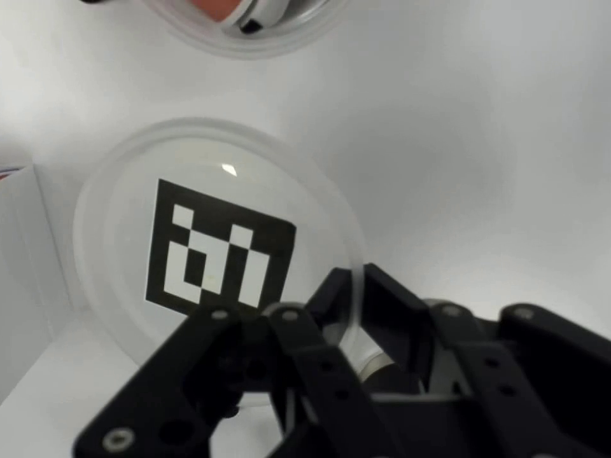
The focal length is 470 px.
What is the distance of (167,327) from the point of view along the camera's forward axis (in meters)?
0.196

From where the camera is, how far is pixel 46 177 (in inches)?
11.67

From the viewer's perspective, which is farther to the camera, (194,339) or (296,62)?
(296,62)

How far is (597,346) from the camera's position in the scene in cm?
11.5

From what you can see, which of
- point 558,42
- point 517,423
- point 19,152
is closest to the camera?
point 517,423

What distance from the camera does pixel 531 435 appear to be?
0.255 feet

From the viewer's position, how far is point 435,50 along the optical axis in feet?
0.870

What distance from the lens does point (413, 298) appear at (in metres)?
0.136

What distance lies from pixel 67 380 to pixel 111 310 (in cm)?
22.0

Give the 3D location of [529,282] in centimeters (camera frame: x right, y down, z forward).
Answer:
(14.8, 3.6, 32.1)

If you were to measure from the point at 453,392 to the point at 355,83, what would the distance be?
8.41 inches

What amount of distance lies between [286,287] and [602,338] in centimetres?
10.2

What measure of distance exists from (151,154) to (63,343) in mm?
253

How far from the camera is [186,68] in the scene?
26.9 centimetres

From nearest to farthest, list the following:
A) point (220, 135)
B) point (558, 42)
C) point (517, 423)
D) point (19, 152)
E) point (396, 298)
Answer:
point (517, 423) < point (396, 298) < point (220, 135) < point (558, 42) < point (19, 152)

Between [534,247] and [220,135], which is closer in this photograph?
[220,135]

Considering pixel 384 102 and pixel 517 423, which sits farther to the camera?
pixel 384 102

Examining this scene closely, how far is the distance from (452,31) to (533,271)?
0.162m

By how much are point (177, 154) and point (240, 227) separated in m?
0.036

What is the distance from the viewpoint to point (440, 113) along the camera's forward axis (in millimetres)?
278

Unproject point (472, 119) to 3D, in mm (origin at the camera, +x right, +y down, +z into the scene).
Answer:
(96, -64, 280)

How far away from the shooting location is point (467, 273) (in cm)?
32.0

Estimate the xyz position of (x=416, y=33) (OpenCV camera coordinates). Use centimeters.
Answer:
(6.0, -10.7, 26.2)
